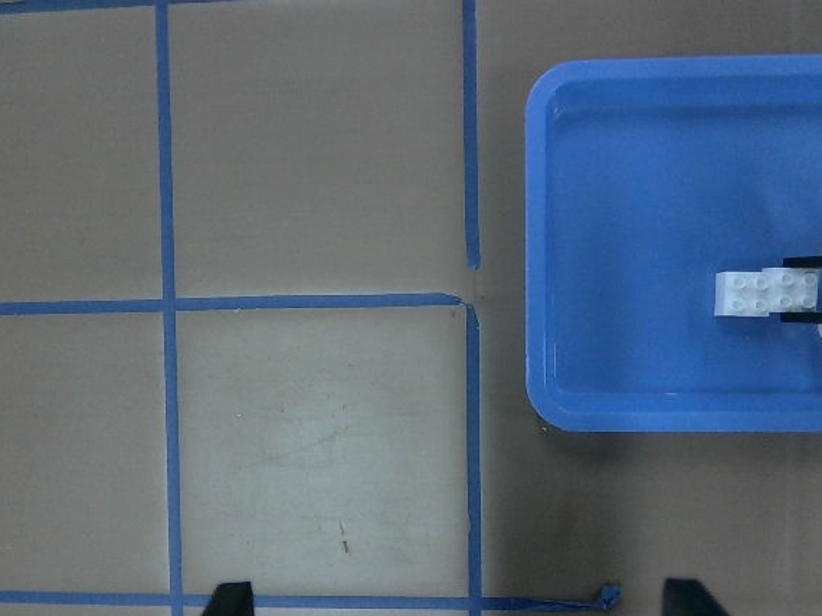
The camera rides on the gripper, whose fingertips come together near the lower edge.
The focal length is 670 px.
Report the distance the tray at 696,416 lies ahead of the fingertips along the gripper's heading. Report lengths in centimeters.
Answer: 31.8cm
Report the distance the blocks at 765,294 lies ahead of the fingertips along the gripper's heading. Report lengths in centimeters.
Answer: 33.3cm
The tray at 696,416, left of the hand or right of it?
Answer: right
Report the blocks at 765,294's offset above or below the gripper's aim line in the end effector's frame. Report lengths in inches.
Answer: 2.3in up
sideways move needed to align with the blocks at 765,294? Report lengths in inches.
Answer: 9.5in to the right
